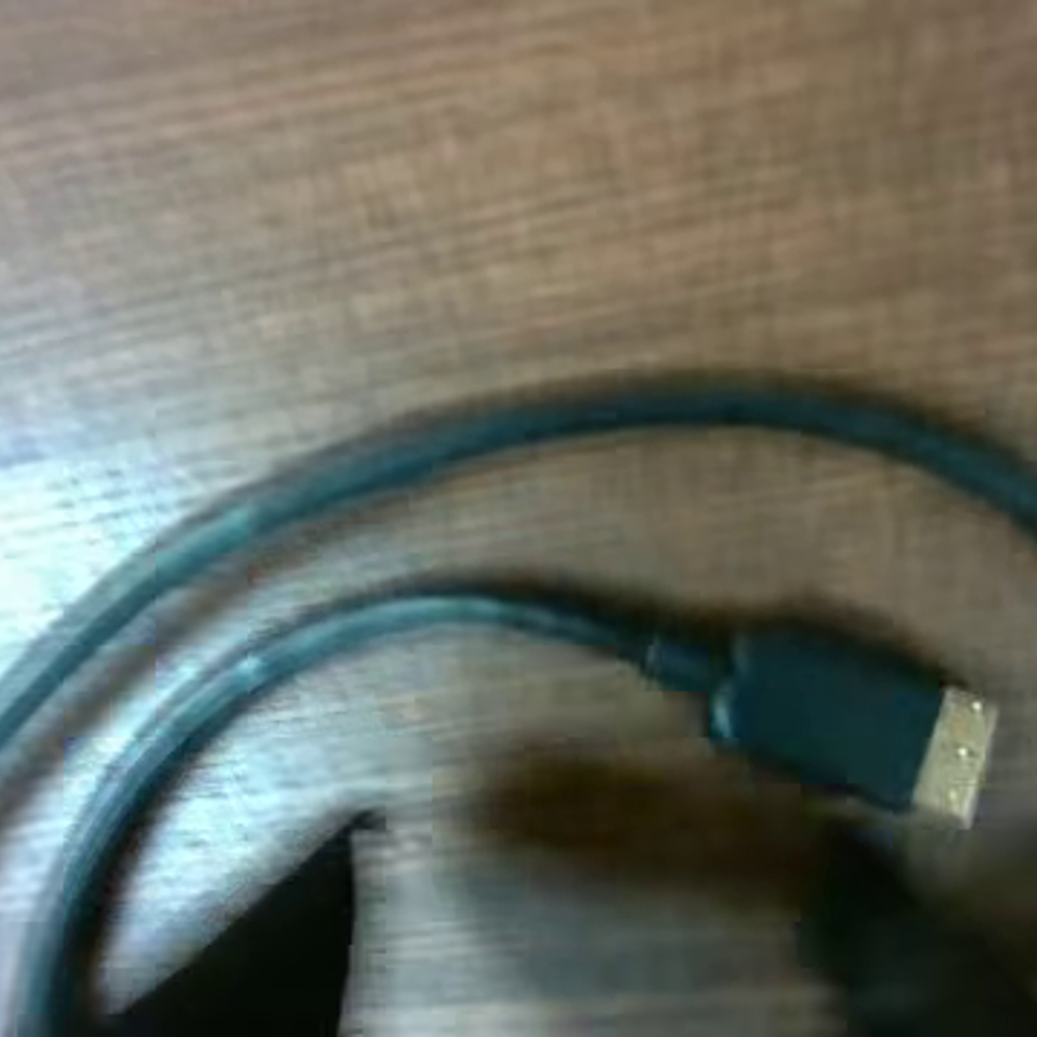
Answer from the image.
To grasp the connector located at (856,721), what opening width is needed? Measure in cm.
1.6cm
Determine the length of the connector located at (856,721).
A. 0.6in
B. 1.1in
B. 1.1in
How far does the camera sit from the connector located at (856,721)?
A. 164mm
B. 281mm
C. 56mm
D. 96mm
D. 96mm
